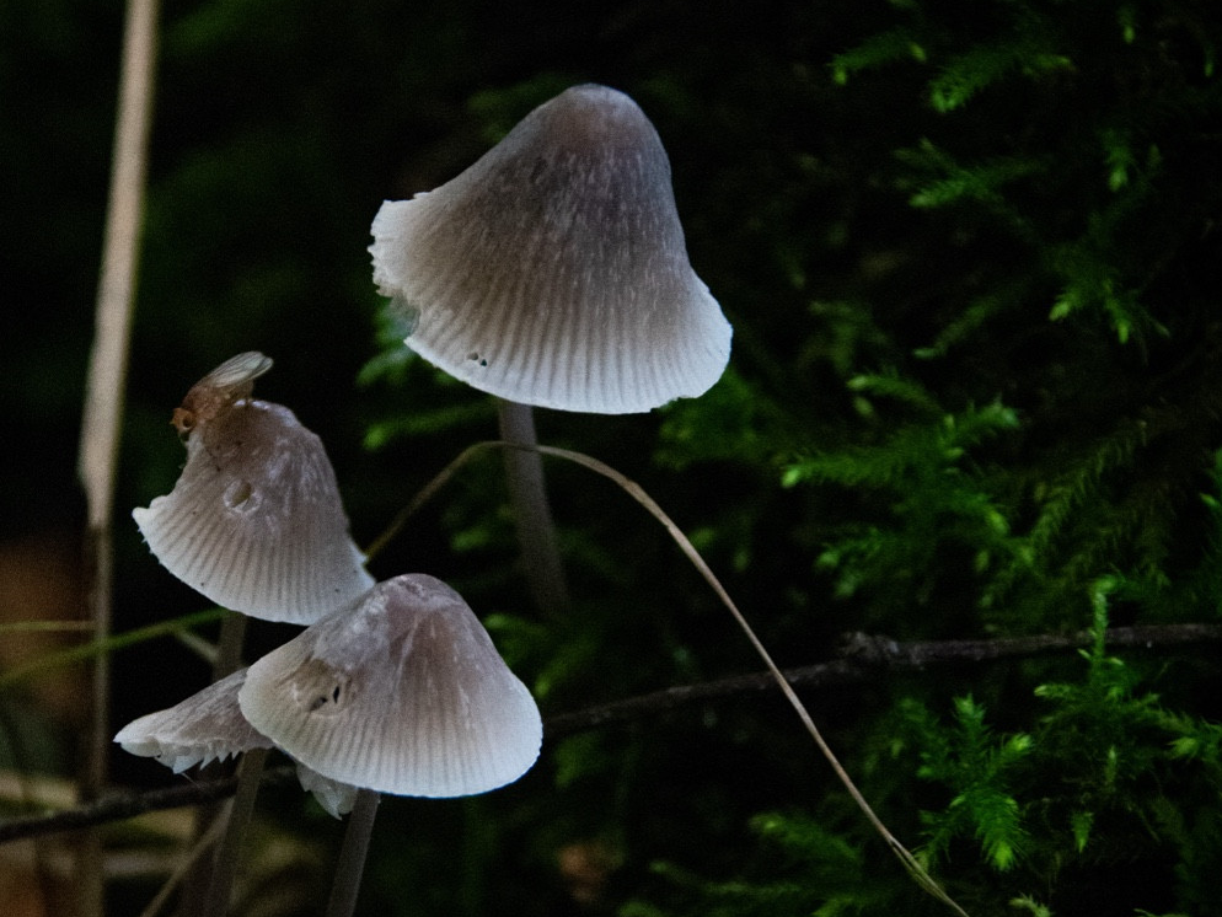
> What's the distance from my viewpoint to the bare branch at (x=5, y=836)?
It's 15.0 centimetres away.
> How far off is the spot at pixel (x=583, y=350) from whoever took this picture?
14.3 centimetres, roughly.
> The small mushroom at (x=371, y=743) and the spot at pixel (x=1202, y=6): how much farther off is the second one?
Close to 3.1 centimetres.
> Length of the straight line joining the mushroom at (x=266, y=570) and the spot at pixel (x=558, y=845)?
That's roughly 4.3 centimetres.
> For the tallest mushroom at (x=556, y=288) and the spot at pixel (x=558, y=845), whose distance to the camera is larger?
The spot at pixel (x=558, y=845) is farther.
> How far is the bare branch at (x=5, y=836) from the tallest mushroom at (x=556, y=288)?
They're about 5.4 centimetres apart.
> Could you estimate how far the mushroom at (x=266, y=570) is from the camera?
It's roughly 14.4 centimetres from the lens.
